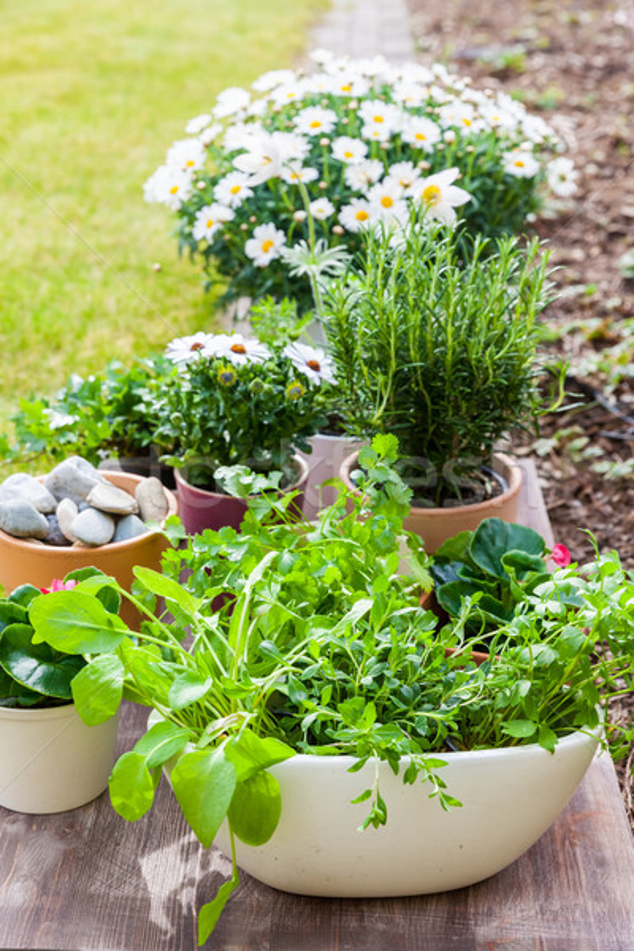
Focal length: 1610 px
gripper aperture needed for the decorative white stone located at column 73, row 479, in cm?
About 5.5 cm, judging by the image.
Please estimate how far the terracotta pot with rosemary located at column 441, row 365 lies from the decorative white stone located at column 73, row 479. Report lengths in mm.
Around 381 mm.
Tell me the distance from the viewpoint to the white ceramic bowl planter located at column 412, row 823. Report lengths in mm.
The depth is 1272 mm.
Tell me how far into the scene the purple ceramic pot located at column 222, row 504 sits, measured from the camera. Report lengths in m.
Close to 1.612 m.
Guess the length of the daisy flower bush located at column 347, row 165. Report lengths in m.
Probably 0.529 m.
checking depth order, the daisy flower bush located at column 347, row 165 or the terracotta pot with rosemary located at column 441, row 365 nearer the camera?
Pretty sure it's the terracotta pot with rosemary.
